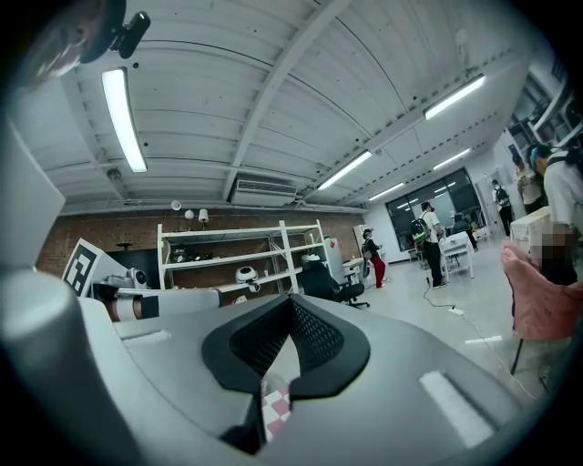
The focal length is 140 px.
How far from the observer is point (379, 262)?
9.866 ft

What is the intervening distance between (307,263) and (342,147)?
2182mm

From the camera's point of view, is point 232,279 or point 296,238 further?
point 296,238

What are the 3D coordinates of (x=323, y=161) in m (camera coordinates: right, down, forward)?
(0.620, -1.290, 2.473)

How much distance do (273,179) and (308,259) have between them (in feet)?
5.854

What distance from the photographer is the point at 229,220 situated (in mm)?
2661

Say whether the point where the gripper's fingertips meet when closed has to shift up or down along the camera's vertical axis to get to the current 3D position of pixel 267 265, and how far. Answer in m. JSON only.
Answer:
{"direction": "down", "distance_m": 0.728}

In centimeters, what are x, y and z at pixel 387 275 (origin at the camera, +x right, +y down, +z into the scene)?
(296.7, 147.0, 362.9)

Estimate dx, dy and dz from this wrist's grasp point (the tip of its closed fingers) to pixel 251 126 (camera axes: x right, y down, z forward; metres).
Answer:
(-0.424, -1.157, 1.148)

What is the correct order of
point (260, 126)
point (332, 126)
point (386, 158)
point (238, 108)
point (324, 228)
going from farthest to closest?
point (324, 228) → point (386, 158) → point (332, 126) → point (260, 126) → point (238, 108)

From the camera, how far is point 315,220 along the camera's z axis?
4056 mm

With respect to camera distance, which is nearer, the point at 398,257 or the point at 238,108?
the point at 238,108

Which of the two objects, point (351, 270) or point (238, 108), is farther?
point (351, 270)

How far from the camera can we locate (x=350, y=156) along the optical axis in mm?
2340

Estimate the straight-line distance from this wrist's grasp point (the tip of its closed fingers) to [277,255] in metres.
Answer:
2.924

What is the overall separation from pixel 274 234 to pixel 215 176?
5.310 feet

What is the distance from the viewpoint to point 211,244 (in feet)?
7.628

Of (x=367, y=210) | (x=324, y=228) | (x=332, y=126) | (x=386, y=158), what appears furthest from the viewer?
(x=367, y=210)

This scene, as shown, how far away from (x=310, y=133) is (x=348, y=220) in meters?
4.013

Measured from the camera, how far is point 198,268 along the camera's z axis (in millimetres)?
2070

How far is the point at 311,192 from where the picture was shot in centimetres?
332.3

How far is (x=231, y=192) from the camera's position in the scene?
2566 millimetres

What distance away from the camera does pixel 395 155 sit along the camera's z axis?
2509 mm

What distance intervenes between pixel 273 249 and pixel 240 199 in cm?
125.1

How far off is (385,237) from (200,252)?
19.669ft

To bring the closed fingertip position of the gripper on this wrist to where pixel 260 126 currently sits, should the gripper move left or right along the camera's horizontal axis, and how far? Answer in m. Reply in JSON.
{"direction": "left", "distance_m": 0.398}

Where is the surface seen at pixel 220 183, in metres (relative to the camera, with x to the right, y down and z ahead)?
(-1.366, -0.861, 2.408)
